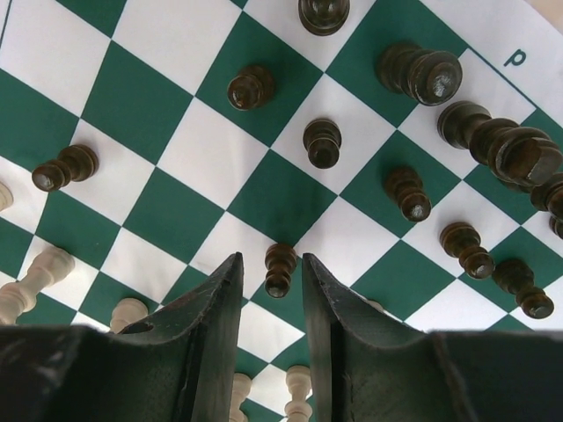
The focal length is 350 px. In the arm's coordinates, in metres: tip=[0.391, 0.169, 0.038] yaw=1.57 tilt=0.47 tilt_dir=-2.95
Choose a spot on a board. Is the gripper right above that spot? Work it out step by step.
Board: pixel (202, 180)
Going straight down, the gripper lands at: (276, 241)
Error right in the picture ≈ -0.034 m
Error up in the picture ≈ 0.029 m
Picture right, in the arm's axes = (cos(yaw), sin(yaw)) = (cos(1.57), sin(1.57)) = (0.001, 1.000)
Picture up, in the arm's axes = (-sin(yaw), cos(yaw)) = (-1.000, 0.001)
Move = error right × picture right + error up × picture up = -0.034 × (0.001, 1.000) + 0.029 × (-1.000, 0.001) = (-0.029, -0.034) m
Target = tip + move = (0.391, 0.169) + (-0.029, -0.034) = (0.362, 0.135) m
Distance to move = √((-0.029)² + (-0.034)²) = 0.045 m
Lined up (within 0.02 m)? 0.045 ≥ 0.02, so no
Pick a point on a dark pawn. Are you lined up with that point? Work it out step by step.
Dark pawn: pixel (75, 164)
Going straight down, the gripper lands at: (276, 241)
Error right in the picture ≈ -0.084 m
Error up in the picture ≈ 0.039 m
Picture right, in the arm's axes = (cos(yaw), sin(yaw)) = (cos(1.57), sin(1.57)) = (0.001, 1.000)
Picture up, in the arm's axes = (-sin(yaw), cos(yaw)) = (-1.000, 0.001)
Move = error right × picture right + error up × picture up = -0.084 × (0.001, 1.000) + 0.039 × (-1.000, 0.001) = (-0.039, -0.084) m
Target = tip + move = (0.391, 0.169) + (-0.039, -0.084) = (0.352, 0.085) m
Distance to move = √((-0.039)² + (-0.084)²) = 0.093 m
Lined up (within 0.02 m)? 0.093 ≥ 0.02, so no
